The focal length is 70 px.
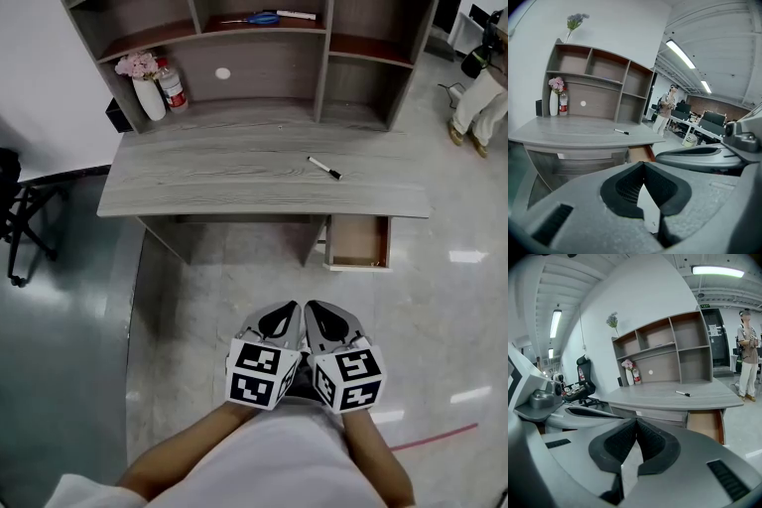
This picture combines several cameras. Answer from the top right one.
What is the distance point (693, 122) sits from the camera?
1.89m

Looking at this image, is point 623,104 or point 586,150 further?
point 623,104

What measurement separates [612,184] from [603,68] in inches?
31.15

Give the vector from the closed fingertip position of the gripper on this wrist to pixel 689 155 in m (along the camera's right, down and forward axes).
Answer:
(0.044, -0.017, -0.036)

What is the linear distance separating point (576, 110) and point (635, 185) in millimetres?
778

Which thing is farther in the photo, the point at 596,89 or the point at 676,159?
the point at 596,89

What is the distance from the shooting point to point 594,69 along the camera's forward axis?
1.700 feet

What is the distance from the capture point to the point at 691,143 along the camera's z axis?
1.94 meters

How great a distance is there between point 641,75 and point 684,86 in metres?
4.86

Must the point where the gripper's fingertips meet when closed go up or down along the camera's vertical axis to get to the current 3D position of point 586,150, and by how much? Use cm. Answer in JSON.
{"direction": "down", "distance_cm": 6.5}

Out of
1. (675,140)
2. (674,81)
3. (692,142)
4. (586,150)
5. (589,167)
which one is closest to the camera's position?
(586,150)

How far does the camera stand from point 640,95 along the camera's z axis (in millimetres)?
781

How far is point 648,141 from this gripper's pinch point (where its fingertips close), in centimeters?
37.7

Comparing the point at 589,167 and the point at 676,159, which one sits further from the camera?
the point at 589,167

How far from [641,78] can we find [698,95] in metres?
5.45

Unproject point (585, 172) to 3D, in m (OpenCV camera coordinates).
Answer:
(-0.477, 0.423, 0.587)

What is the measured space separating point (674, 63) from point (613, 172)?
3805 millimetres

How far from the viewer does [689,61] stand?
1339 millimetres

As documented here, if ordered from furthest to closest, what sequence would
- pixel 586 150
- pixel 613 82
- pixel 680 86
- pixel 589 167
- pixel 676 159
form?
pixel 680 86
pixel 589 167
pixel 613 82
pixel 586 150
pixel 676 159

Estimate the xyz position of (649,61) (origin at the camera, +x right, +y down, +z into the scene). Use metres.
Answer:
(0.144, -0.734, 0.661)

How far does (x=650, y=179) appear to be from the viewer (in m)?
0.08

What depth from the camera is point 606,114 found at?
0.72 m

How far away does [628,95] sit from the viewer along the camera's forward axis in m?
0.73

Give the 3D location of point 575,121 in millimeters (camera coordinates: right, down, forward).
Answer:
(-440, -37, 483)

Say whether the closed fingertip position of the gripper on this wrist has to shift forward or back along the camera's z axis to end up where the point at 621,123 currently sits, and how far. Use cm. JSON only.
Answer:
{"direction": "forward", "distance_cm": 58.0}

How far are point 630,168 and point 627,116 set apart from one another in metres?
0.76

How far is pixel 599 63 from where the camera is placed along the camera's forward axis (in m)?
0.51
